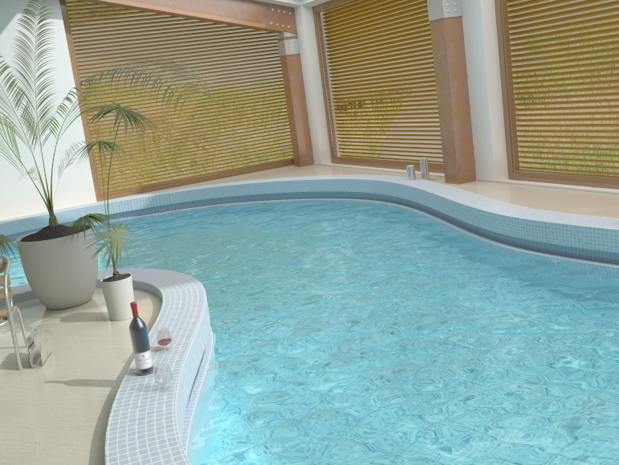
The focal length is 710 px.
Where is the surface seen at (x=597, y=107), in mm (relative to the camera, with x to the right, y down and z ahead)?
(3320, -1447, 8367)

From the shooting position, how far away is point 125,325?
5415mm

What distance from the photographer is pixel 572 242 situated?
6465mm

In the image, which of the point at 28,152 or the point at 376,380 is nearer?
the point at 376,380

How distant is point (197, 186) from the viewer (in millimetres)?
12627

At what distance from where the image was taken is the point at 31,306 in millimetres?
6321

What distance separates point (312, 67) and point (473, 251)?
24.2ft

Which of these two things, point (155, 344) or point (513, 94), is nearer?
point (155, 344)

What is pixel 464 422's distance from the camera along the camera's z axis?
388 centimetres

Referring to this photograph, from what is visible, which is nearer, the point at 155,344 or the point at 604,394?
the point at 604,394

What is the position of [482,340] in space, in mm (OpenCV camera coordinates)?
(1179, 736, 4957)

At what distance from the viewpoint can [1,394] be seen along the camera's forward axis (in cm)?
435

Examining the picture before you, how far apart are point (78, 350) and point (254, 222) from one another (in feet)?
18.0

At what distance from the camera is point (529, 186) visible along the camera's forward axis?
8902 mm

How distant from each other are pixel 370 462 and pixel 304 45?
36.3 feet

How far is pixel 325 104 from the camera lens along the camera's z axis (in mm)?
13789

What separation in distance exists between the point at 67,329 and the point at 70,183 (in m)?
7.63

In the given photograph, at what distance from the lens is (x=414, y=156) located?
11.9 metres

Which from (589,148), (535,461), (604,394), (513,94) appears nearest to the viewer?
(535,461)

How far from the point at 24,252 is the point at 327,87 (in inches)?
344

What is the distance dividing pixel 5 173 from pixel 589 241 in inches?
380

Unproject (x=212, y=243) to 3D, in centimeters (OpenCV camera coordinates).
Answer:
(-127, 15, 926)

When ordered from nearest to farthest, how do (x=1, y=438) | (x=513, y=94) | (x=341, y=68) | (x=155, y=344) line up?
1. (x=1, y=438)
2. (x=155, y=344)
3. (x=513, y=94)
4. (x=341, y=68)
